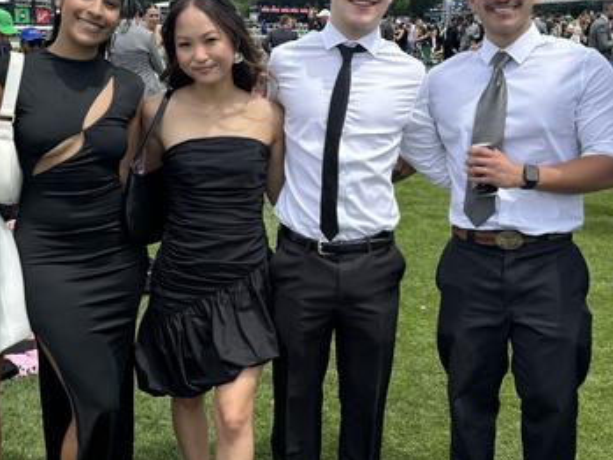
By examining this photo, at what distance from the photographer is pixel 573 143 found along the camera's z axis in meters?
2.87

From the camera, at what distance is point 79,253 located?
276 centimetres

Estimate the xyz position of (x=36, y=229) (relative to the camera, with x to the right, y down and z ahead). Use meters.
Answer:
(-0.90, 0.00, 2.72)

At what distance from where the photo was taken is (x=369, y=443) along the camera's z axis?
3212 millimetres

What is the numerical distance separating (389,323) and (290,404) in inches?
19.4

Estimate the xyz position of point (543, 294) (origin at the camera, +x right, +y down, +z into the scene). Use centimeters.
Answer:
(84, 23, 287)

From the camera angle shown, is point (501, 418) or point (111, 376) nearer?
point (111, 376)

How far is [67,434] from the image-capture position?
2.93m

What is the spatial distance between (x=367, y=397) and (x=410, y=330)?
95.9 inches

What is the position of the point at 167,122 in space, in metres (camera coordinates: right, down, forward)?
(-0.49, -0.38, 2.86)

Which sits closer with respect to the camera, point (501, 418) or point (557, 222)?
point (557, 222)

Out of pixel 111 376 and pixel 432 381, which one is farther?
pixel 432 381

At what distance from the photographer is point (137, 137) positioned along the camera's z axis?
2.86m

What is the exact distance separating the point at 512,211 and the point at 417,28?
96.2 feet

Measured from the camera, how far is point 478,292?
2.95 m

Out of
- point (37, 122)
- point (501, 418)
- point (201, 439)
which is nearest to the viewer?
point (37, 122)

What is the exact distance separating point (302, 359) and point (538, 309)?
0.87 meters

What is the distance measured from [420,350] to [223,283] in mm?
2574

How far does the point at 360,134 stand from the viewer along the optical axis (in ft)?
9.46

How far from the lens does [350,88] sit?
2.88m

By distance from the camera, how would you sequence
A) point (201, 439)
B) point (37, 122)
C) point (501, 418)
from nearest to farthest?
1. point (37, 122)
2. point (201, 439)
3. point (501, 418)

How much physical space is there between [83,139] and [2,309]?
639 mm

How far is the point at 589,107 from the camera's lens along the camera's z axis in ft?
9.25
